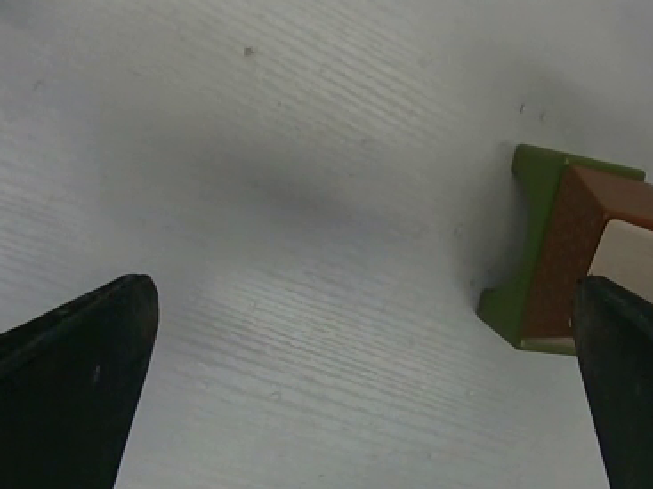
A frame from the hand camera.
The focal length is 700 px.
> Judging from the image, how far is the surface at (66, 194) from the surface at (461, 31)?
12.3 centimetres.
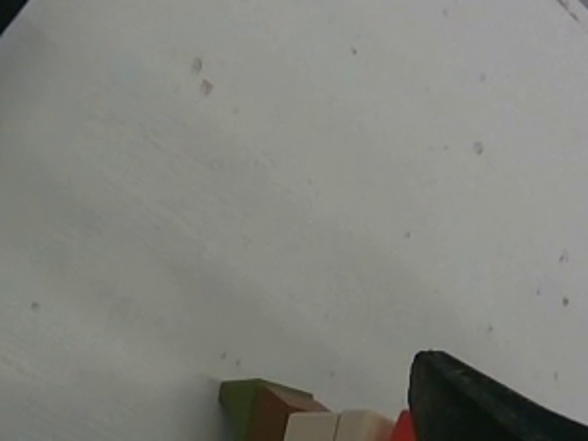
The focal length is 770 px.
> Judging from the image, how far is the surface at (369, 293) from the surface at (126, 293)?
13.2 centimetres.
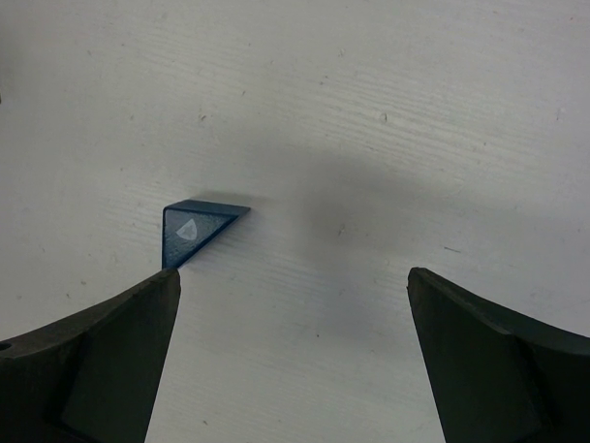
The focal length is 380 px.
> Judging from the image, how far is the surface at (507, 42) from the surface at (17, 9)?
26.9 centimetres.
